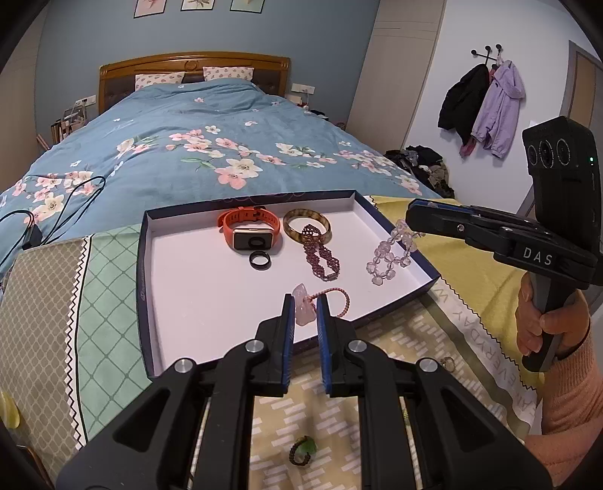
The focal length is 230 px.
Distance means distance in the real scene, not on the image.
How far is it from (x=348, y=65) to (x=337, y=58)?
0.530 ft

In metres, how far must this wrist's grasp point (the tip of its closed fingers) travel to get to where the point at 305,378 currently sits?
0.08

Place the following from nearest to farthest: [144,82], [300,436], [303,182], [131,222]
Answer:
[300,436], [131,222], [303,182], [144,82]

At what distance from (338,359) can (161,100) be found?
5.841ft

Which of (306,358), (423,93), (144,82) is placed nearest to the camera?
(306,358)

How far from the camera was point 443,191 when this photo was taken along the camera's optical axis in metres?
1.45

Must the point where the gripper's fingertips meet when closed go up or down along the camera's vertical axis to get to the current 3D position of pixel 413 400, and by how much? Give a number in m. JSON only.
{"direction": "down", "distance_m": 0.019}

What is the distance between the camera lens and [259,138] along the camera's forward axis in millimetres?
844

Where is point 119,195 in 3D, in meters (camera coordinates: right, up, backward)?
(-0.370, 0.095, -0.348)

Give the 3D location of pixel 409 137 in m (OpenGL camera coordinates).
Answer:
(0.951, 0.949, -1.792)

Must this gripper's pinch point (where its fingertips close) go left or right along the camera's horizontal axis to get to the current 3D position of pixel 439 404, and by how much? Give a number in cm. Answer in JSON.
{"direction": "right", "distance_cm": 4.0}

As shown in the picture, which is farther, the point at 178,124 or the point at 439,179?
the point at 439,179

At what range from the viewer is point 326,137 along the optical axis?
3.405ft

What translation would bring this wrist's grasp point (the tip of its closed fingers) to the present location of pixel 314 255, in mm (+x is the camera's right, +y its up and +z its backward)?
(12, 20, -132)

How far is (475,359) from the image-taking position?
0.617ft

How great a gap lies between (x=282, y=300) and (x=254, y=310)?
0.091ft

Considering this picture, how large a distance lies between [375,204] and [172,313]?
34.4 cm

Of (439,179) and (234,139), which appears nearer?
(234,139)

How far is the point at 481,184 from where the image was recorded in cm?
127.2

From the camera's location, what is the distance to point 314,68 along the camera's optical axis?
1.90 metres

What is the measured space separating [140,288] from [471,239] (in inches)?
9.55

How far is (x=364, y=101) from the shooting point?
2160 mm

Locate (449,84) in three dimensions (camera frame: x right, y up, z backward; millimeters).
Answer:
(1165, 1269, -1258)

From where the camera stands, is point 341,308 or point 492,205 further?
point 492,205

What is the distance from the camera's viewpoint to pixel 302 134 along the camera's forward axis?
3.284 feet

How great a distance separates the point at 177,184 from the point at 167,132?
0.36 meters

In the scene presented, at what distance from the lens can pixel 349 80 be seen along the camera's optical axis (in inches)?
83.40
